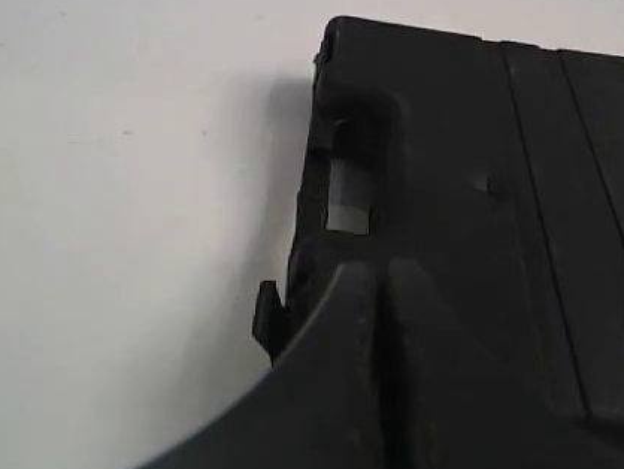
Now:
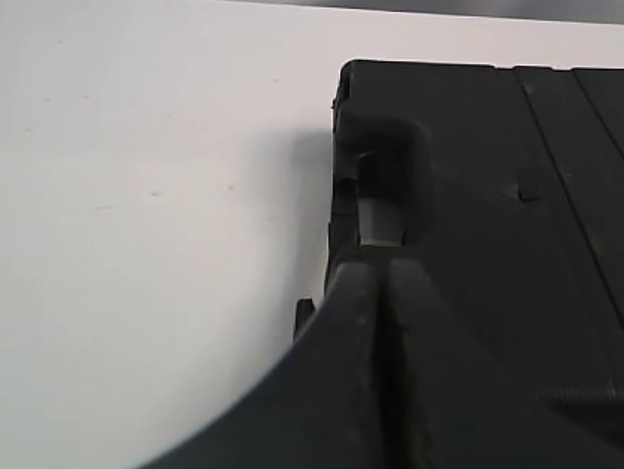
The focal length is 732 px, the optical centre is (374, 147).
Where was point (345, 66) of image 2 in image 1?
[331, 22]
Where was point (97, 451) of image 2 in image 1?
[54, 402]
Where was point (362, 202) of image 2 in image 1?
[333, 164]
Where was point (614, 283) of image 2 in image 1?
[567, 292]
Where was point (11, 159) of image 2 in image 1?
out of view
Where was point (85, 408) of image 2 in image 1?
[44, 357]
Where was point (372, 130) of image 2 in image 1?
[352, 99]
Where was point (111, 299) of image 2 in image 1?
[75, 244]
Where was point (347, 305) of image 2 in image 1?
on the gripper
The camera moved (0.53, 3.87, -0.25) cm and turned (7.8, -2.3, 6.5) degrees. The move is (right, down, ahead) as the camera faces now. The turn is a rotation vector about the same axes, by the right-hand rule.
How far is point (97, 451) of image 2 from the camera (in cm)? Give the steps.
Same point in image 1: (54, 402)
Lens distortion: small
With the camera's turn undone = (54, 402) rotated by (-7.8, 2.3, -6.5) degrees = (108, 550)
Shift in y = 550 - 451 = 99 px
Pixels from centre = 550 - 147 = 403 px
Depth = (focal length * move down - pixels from centre * move ahead) / shift = (732 * 3.87 - 403 * (-0.25)) / 99 = (2832.84 - (-100.75)) / 99 = 2933.59 / 99 = 29.6 cm
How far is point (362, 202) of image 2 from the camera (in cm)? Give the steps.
Same point in image 1: (333, 164)
Lens distortion: small
With the camera's turn undone = (333, 164) rotated by (-7.8, 2.3, -6.5) degrees = (370, 267)
Shift in y = 267 - 202 = 65 px
Pixels from centre = 267 - 147 = 120 px
Depth = (focal length * move down - pixels from centre * move ahead) / shift = (732 * 3.87 - 120 * (-0.25)) / 65 = (2832.84 - (-30)) / 65 = 2862.84 / 65 = 44.0 cm
